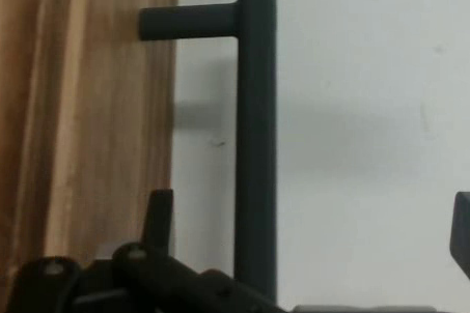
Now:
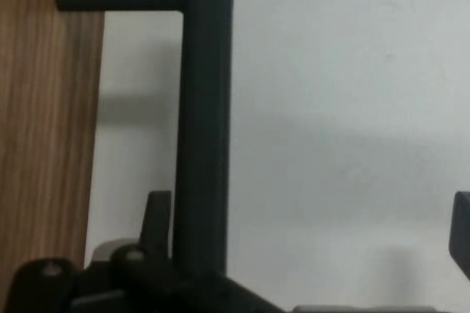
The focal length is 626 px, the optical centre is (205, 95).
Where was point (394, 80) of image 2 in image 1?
out of view
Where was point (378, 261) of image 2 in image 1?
out of view
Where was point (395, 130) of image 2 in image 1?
out of view
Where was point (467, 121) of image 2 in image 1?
out of view
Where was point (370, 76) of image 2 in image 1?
out of view
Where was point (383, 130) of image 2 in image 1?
out of view
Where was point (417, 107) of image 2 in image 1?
out of view
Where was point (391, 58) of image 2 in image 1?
out of view
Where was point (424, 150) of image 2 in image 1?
out of view
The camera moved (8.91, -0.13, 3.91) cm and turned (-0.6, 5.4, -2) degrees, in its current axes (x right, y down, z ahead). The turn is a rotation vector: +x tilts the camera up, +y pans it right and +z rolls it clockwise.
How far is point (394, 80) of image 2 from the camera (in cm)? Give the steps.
Same point in image 1: out of view, so can't triangulate
Depth ≈ 25.1 cm
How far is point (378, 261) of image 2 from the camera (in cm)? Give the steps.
Same point in image 1: out of view, so can't triangulate
Depth ≈ 23.2 cm
